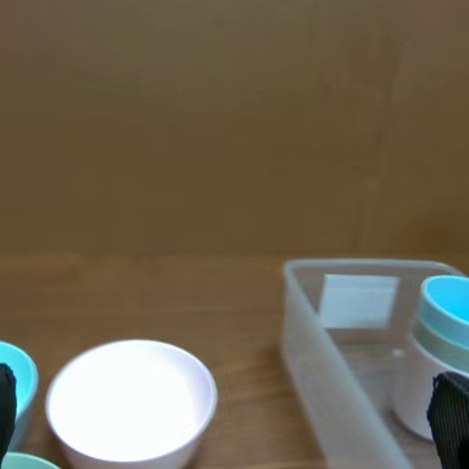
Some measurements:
Which way is the white bowl at (x=133, y=396) from the hand, and how far along each of the hand's axes? Answer in cm. Number only. Count left and up and forward as positive. Answer: (+7.7, -20.4, +18.7)
would 8cm of forward travel leave the gripper short of the cup at (x=422, y=366)
True or false? Answer: true
What's the lateral misalignment of the cup at (x=422, y=366) relative to the jaws? Answer in cm. Number only. Count left as positive. Answer: -15.2
